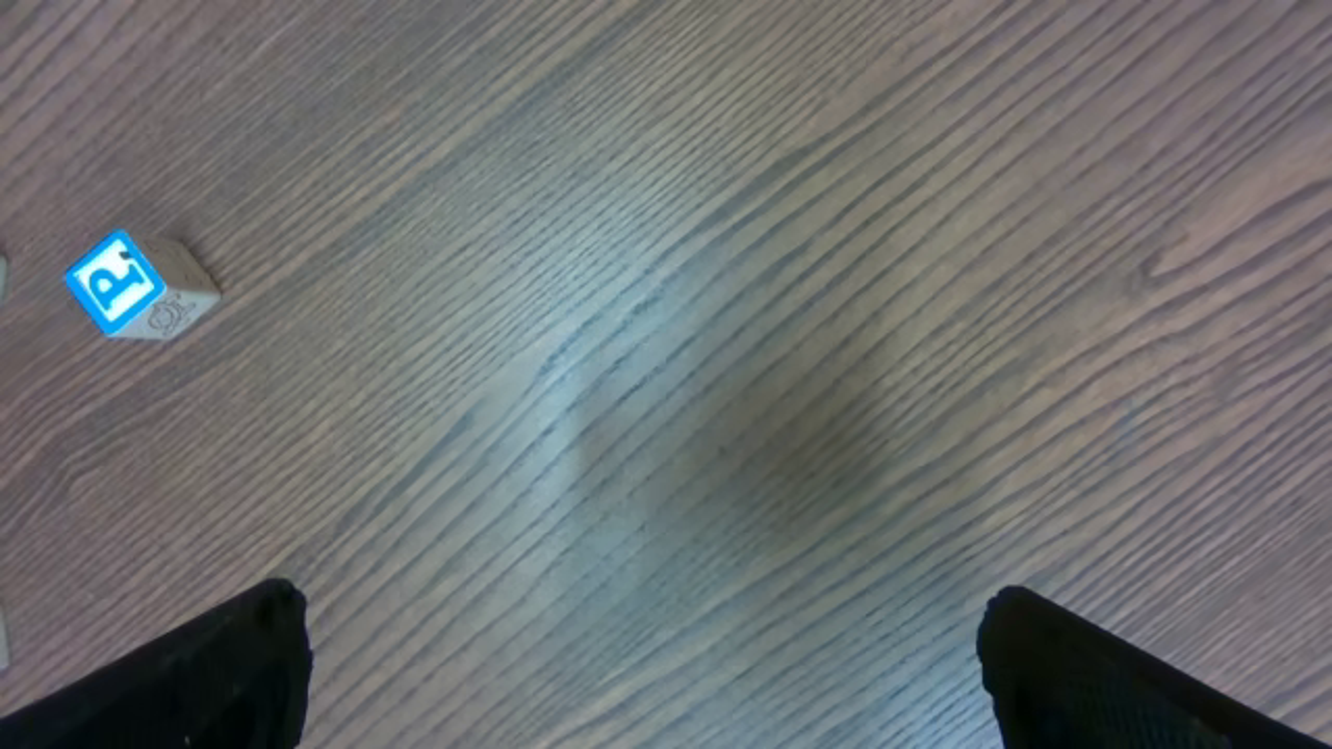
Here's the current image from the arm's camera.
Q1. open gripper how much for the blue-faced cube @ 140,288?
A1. 4.2 cm

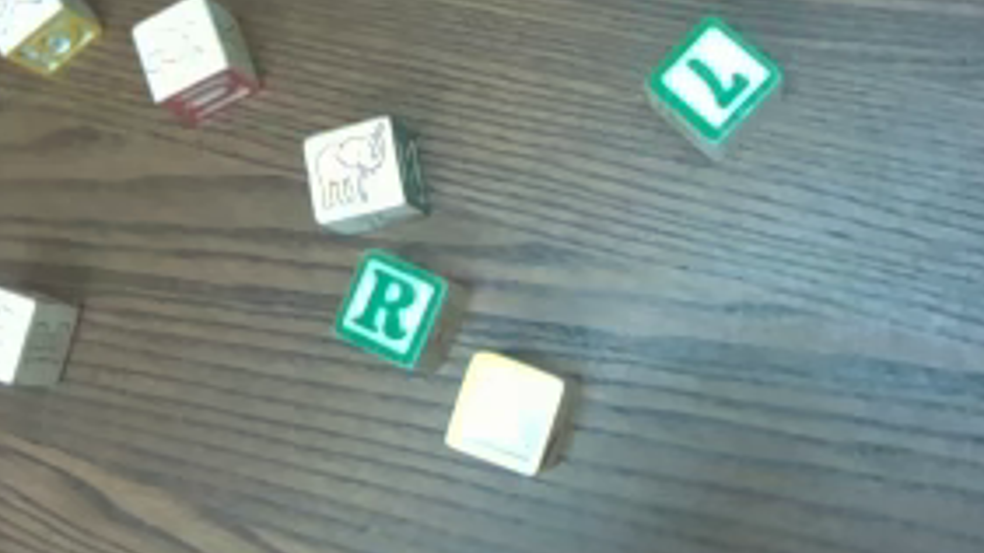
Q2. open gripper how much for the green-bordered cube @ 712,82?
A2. 2.8 cm

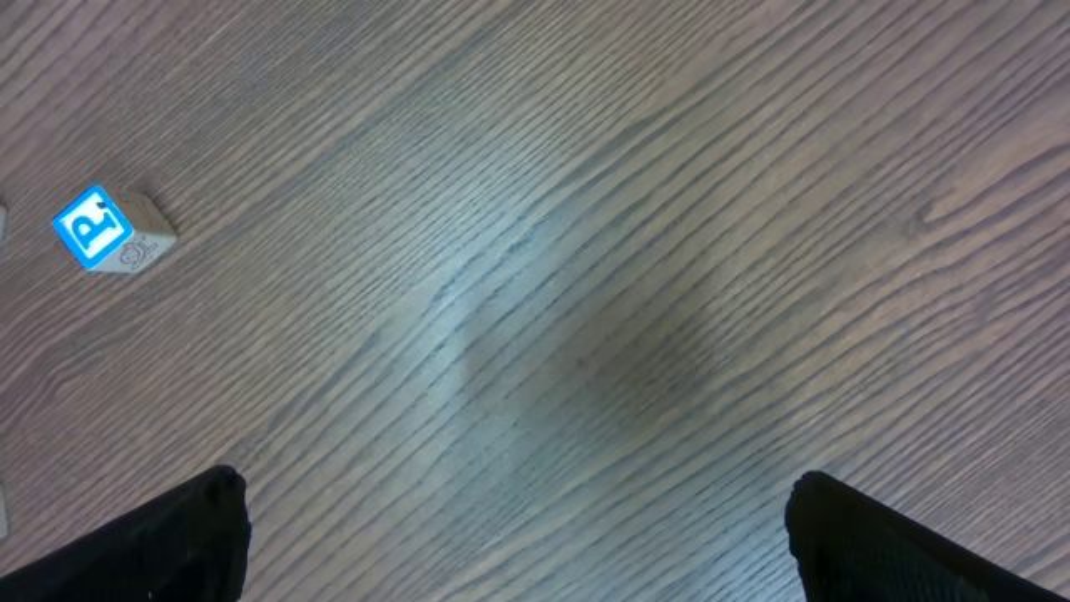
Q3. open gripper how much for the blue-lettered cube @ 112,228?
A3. 4.2 cm

